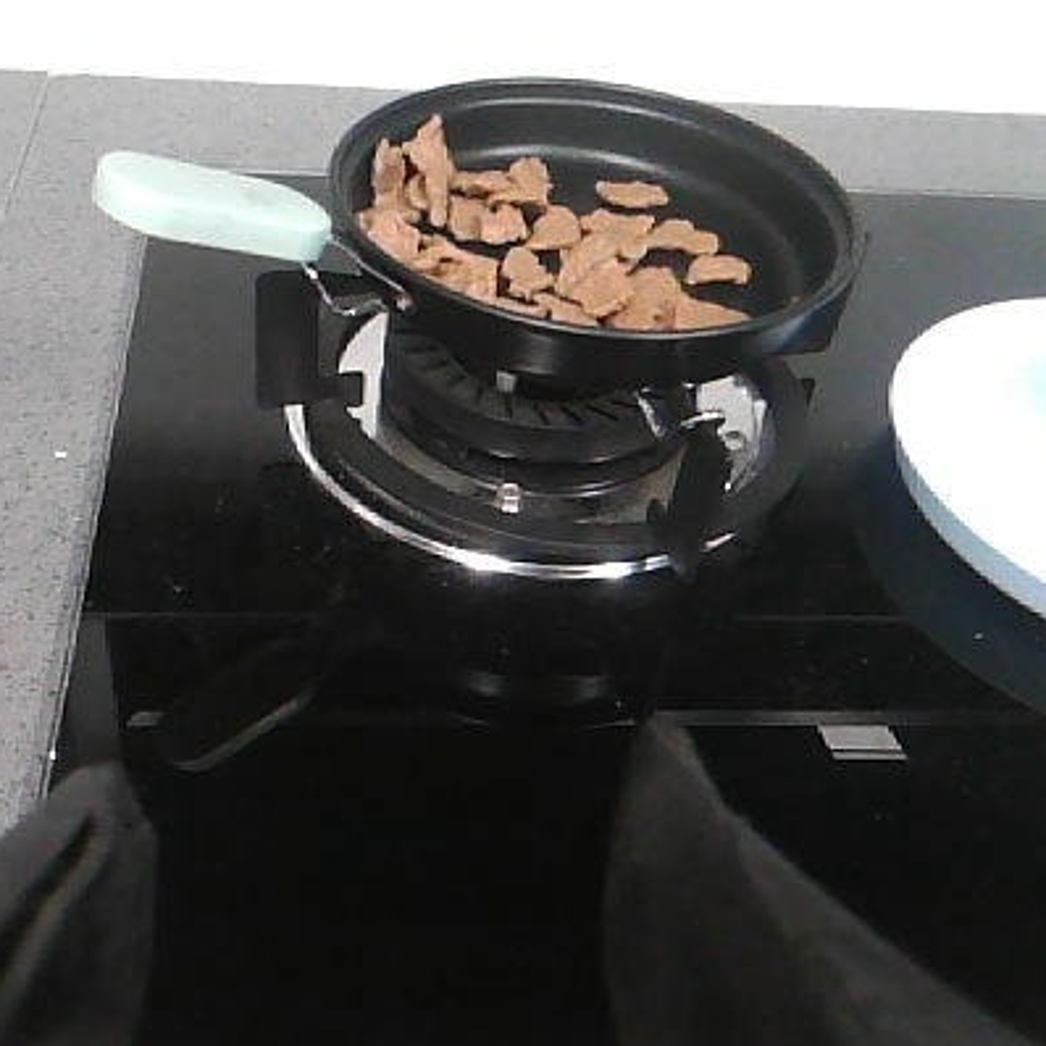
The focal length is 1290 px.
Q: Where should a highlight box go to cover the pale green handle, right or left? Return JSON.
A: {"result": "left"}
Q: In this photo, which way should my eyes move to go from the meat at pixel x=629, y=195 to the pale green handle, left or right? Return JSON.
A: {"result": "left"}
